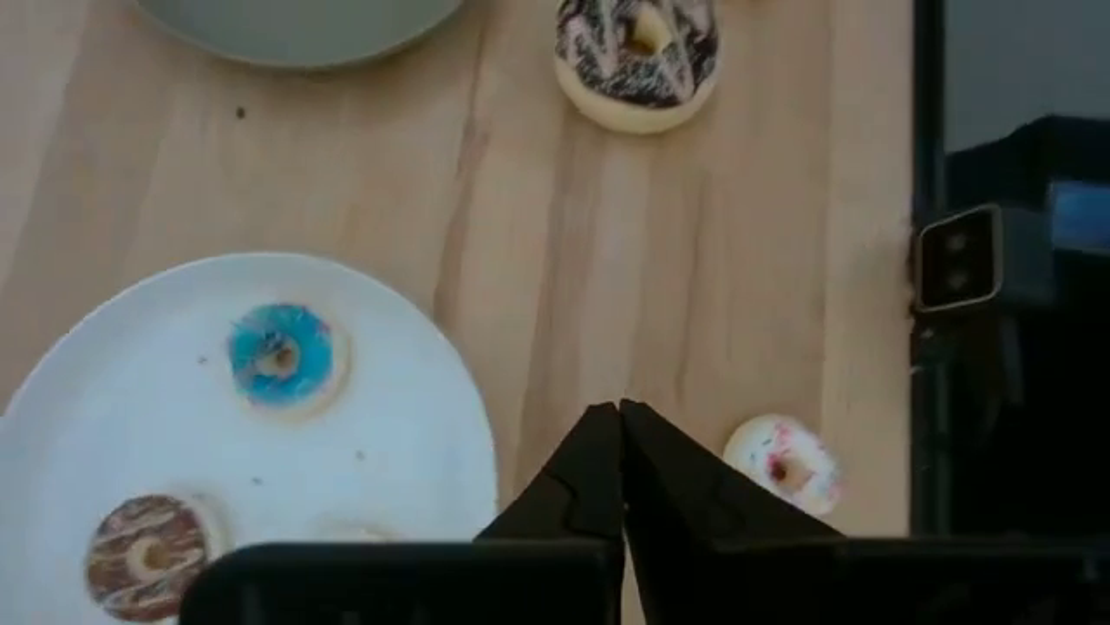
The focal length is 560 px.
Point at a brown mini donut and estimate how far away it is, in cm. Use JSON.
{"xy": [156, 540], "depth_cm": 22.0}
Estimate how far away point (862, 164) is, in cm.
30.0
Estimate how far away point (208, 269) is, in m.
0.240
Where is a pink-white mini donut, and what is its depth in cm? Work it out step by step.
Position in the image: (776, 452)
Edge pixels: (739, 427), (839, 492)
Size in the image = sqrt((839 - 739)^2 + (492 - 427)^2) = 119 px
Actual size ≈ 5.2 cm
Distance from the camera = focal length * actual size / size in the image = 560 * 5.2 / 119 = 24.5 cm
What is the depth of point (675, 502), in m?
0.068
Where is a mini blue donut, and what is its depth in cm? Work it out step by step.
Position in the image: (287, 349)
Edge pixels: (287, 304), (287, 408)
Size in the image = 408 - 304 = 104 px
Actual size ≈ 4.5 cm
Distance from the camera = focal length * actual size / size in the image = 560 * 4.5 / 104 = 24.2 cm
